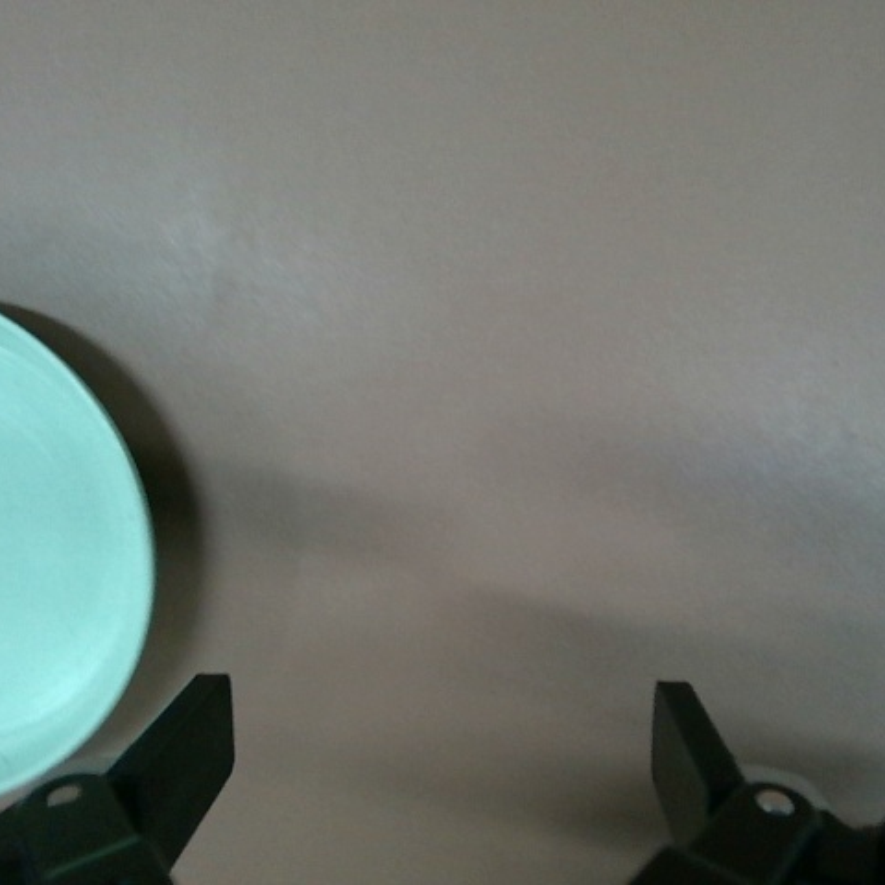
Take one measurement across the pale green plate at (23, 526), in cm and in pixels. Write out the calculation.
Actual size ~ 16.9 cm
Edge pixels: (23, 330), (23, 782)
Apparent size = 782 - 330 = 452 px
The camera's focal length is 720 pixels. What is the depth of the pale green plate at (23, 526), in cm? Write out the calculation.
Depth = focal length * actual size / apparent size = 720 * 16.9 / 452 = 26.9 cm
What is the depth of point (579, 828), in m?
0.291
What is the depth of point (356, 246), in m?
0.267
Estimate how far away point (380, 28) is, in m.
0.258
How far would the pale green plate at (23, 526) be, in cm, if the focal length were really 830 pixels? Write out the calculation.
Depth = focal length * actual size / apparent size = 830 * 16.9 / 452 = 31.0 cm
